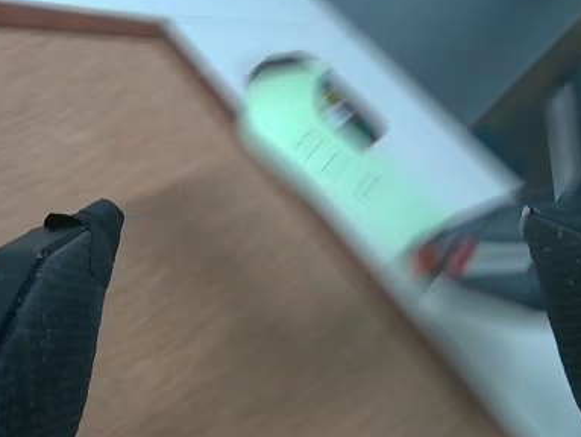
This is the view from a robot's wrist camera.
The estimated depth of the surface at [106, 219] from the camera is 100 millimetres.
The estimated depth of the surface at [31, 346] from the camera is 68 millimetres.
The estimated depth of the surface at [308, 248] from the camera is 281 millimetres.
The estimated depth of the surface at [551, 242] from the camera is 98 millimetres.
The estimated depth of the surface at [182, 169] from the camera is 262 millimetres.
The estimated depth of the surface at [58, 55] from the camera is 263 millimetres.
